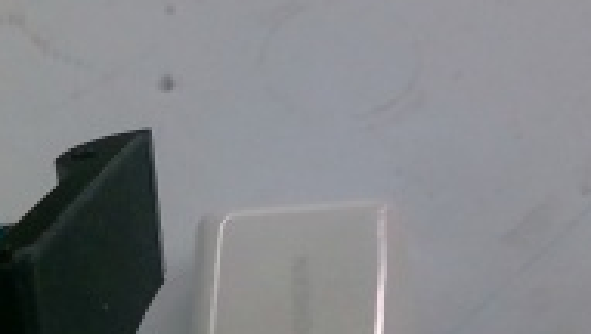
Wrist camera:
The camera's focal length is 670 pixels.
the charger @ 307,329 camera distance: 13.5 centimetres
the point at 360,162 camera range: 18.9 centimetres
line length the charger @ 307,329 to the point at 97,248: 5.9 centimetres
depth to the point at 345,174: 18.7 centimetres
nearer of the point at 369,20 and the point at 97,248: The point at 97,248
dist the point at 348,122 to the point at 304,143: 1.5 centimetres
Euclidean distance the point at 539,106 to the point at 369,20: 6.2 centimetres
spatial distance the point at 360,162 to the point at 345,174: 0.6 centimetres
